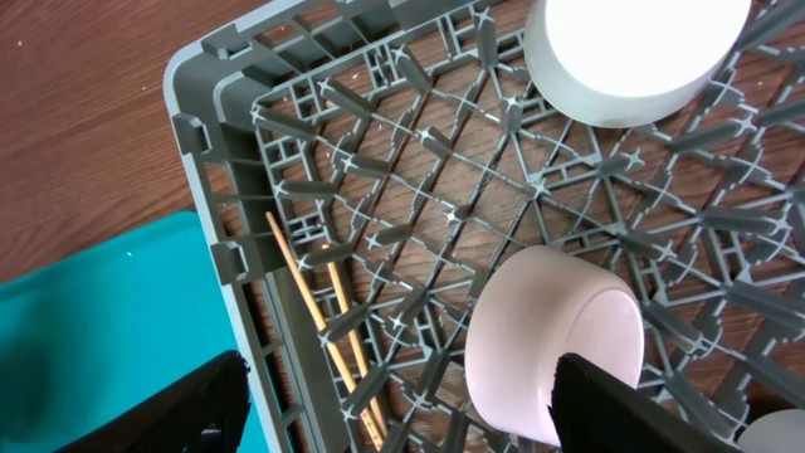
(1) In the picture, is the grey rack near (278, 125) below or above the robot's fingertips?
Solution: above
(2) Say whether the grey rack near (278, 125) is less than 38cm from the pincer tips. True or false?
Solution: true
